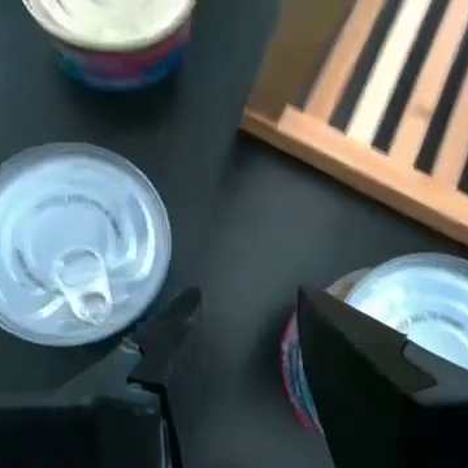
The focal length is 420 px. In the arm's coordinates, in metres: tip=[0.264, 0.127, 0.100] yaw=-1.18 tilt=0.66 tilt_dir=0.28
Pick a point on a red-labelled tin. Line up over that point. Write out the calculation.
Red-labelled tin: pixel (450, 341)
Where the gripper would land: (208, 333)
Offset right in the image: about 0.087 m
Offset up in the image: about -0.007 m
Image right, in the arm's axes = (cos(yaw), sin(yaw)) = (cos(-1.18), sin(-1.18)) = (0.381, -0.925)
Image up, in the arm's axes = (-sin(yaw), cos(yaw)) = (0.925, 0.381)
Move = offset right * image right + offset up * image up = 0.087 * (0.381, -0.925) + (-0.007) * (0.925, 0.381) = (0.027, -0.083) m
Goal = tip + move = (0.264, 0.127) + (0.027, -0.083) = (0.291, 0.044) m
Length of the move = sqrt(0.027^2 + (-0.083)^2) = 0.087 m
Already lined up (within 0.02 m)? 0.087 >= 0.02, so no
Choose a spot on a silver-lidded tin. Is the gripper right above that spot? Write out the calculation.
Silver-lidded tin: pixel (66, 245)
Where the gripper would land: (208, 333)
Offset right in the image: about -0.066 m
Offset up in the image: about 0.035 m
Image right, in the arm's axes = (cos(yaw), sin(yaw)) = (cos(-1.18), sin(-1.18)) = (0.381, -0.925)
Image up, in the arm's axes = (-sin(yaw), cos(yaw)) = (0.925, 0.381)
Move = offset right * image right + offset up * image up = -0.066 * (0.381, -0.925) + 0.035 * (0.925, 0.381) = (0.007, 0.074) m
Goal = tip + move = (0.264, 0.127) + (0.007, 0.074) = (0.271, 0.201) m
Length of the move = sqrt(0.007^2 + 0.074^2) = 0.074 m
Lined up (within 0.02 m)? 0.074 >= 0.02, so no
